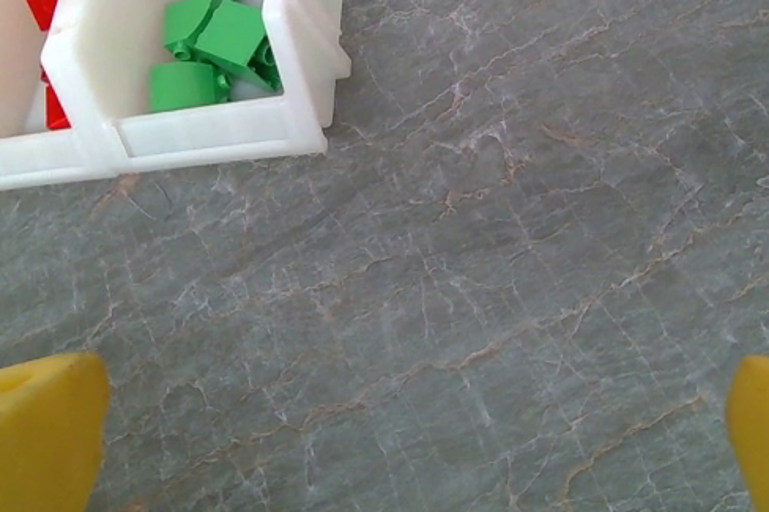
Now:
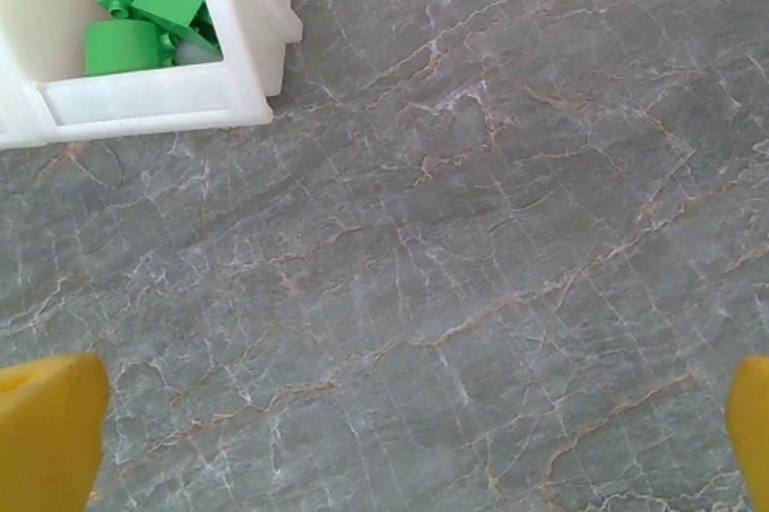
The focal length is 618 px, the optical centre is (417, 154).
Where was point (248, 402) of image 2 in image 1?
[283, 422]
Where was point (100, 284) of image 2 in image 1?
[147, 310]
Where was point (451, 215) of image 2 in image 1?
[473, 246]
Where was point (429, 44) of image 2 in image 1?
[453, 88]
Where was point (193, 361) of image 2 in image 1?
[233, 383]
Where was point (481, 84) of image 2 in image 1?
[501, 124]
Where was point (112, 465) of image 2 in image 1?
[157, 480]
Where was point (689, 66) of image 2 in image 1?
[695, 107]
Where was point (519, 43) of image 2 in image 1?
[536, 86]
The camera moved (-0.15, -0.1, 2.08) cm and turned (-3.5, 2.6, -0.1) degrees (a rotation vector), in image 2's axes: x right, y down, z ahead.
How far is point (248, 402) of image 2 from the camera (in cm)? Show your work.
In image 1: (283, 422)
Lens distortion: small
Corrected for the turn = (283, 422) rotated by (3.5, -2.6, 0.1) degrees = (257, 381)
Parallax in y = 381 - 402 = -21 px
Pixels from centre = 381 - 154 = 227 px
Depth = (focal length * move down - pixels from centre * move ahead) / parallax = (618 * (-0.1) - 227 * 2.08) / (-21) = (-61.8 - 472.16) / (-21) = -533.96 / (-21) = 25.4 cm
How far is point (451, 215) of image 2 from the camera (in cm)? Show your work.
In image 1: (473, 246)
Lens distortion: small
Corrected for the turn = (473, 246) rotated by (3.5, -2.6, 0.1) degrees = (444, 208)
Parallax in x = 444 - 451 = -7 px, too small to triangulate
Estimated depth: about 25.3 cm
